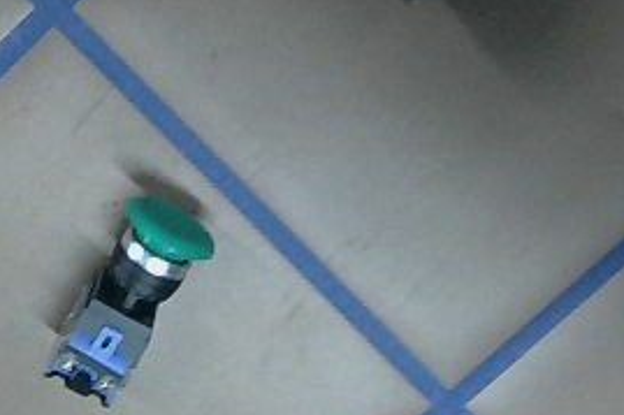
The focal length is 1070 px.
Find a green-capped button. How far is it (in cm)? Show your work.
Pixel: (170, 230)
Edge pixels: (128, 211), (213, 253)
Size in the image = sqrt((213 - 128)^2 + (253 - 211)^2) = 95 px
True size ≈ 3.6 cm
Depth = focal length * true size / size in the image = 1070 * 3.6 / 95 = 40.5 cm
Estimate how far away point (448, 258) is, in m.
0.453
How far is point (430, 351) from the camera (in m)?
0.462
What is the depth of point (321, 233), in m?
0.447
